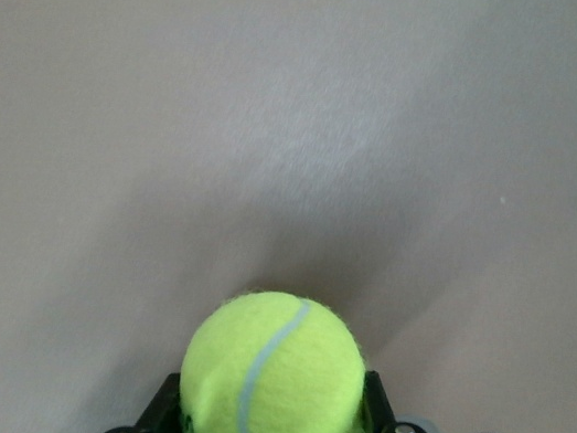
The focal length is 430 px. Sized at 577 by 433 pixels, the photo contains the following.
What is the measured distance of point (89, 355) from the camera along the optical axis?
190 mm

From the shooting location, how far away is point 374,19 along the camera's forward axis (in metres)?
0.191

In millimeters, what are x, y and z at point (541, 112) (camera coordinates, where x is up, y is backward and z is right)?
(47, -191, 115)

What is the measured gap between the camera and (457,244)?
192mm

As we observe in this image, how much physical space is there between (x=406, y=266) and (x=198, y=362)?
0.101m

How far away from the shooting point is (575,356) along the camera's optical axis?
19.3 centimetres

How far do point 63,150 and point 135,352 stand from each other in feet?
0.310

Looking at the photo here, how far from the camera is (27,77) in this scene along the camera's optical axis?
0.622 feet

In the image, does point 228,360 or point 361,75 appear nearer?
point 228,360

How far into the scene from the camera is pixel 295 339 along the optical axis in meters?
0.141

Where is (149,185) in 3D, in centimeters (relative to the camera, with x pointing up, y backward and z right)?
(1.4, -19.1, -6.1)

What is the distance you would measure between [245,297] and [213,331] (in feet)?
0.058

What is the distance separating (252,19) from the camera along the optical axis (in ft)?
0.625

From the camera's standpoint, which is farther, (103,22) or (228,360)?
(103,22)

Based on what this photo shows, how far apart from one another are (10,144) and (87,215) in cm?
4.5

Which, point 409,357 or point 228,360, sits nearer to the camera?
point 228,360

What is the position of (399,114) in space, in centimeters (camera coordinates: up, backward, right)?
(4.5, -19.1, 5.0)

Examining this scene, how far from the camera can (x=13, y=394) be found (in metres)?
0.191

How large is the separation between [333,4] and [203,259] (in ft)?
0.414

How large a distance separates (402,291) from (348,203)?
0.153ft

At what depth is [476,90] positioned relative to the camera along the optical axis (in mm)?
191
